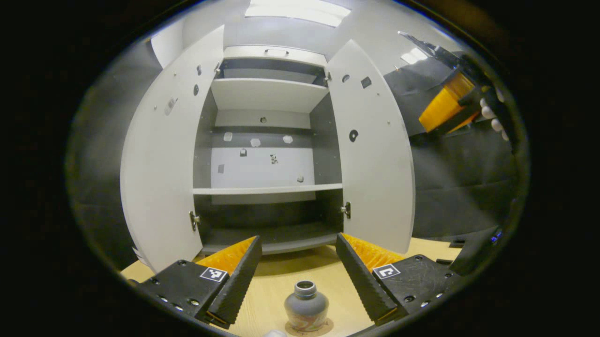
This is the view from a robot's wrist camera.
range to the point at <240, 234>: 465 millimeters
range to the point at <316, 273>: 390 millimeters
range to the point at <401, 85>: 760 millimeters
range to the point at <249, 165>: 630 millimeters
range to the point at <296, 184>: 691 millimeters
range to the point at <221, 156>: 589 millimeters
